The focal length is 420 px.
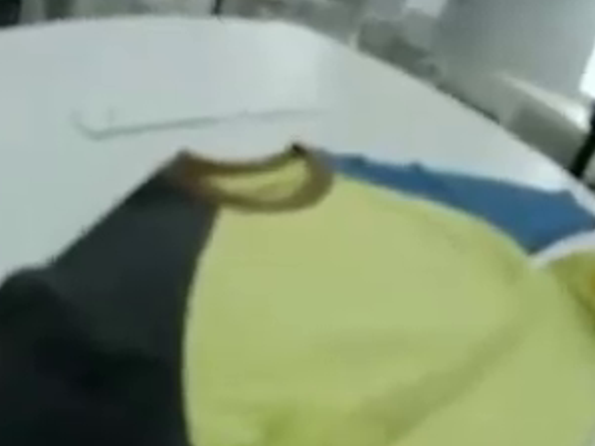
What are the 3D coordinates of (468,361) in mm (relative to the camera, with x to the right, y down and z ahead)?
(99, 75, 218)

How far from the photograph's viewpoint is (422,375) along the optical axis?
7.89 inches

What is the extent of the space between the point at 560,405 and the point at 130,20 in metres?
0.936

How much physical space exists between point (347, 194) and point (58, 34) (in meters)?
0.622

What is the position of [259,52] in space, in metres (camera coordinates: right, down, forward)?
(-0.061, -0.303, 0.707)

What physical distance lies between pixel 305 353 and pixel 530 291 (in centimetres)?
21.1

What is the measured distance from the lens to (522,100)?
6.566 feet

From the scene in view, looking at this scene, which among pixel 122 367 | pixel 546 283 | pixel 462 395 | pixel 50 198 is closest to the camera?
pixel 122 367

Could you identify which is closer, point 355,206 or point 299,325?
point 299,325

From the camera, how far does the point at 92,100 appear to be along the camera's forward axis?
387mm

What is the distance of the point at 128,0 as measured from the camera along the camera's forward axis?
1.804 meters

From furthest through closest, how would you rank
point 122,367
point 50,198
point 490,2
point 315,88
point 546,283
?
point 490,2
point 315,88
point 546,283
point 50,198
point 122,367

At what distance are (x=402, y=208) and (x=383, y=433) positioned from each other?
209 mm

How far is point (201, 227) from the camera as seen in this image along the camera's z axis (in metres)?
0.249

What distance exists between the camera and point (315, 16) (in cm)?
243.1

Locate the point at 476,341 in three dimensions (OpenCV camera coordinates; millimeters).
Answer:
(110, 68, 234)

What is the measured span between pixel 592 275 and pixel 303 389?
27.0 centimetres

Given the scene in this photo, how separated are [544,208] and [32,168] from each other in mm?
534

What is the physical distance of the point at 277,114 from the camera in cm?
45.7

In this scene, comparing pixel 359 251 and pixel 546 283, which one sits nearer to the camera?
pixel 359 251

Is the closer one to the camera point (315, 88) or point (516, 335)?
point (516, 335)

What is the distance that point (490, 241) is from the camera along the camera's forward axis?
33.7 centimetres

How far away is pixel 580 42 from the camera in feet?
11.115
